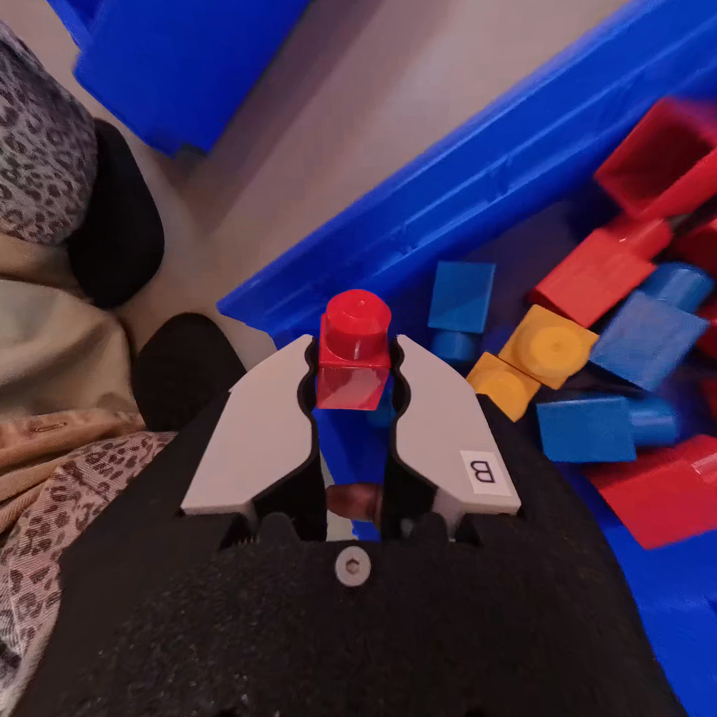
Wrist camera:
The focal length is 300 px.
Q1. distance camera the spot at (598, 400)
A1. 14.6cm

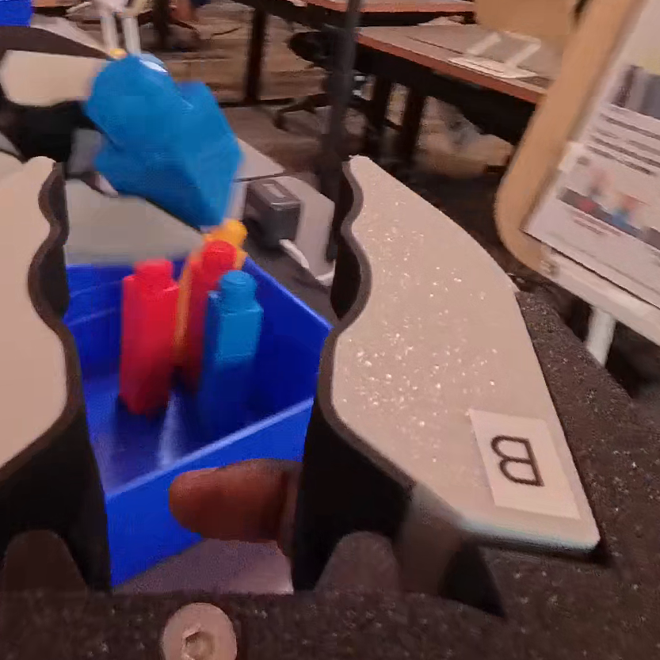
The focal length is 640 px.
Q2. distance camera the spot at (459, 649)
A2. 5.9cm

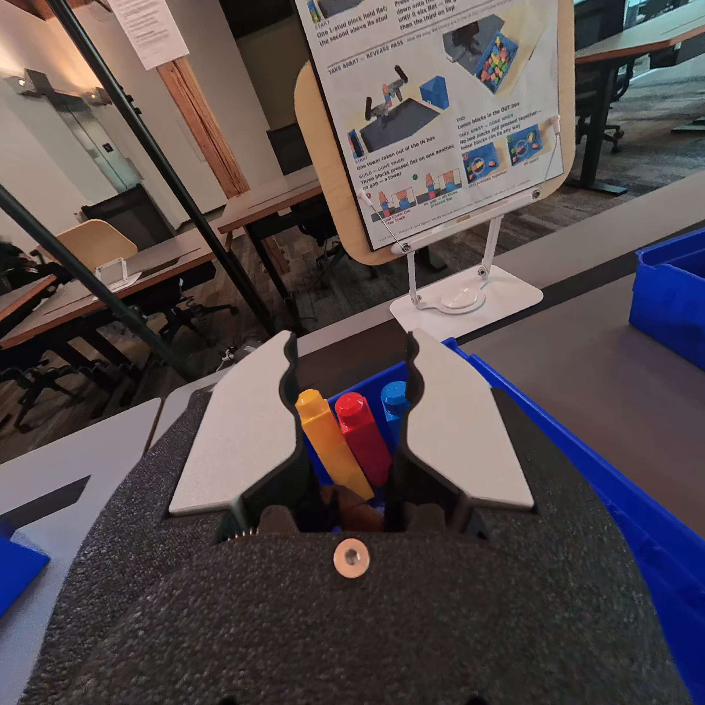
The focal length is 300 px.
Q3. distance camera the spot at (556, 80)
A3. 36.5cm

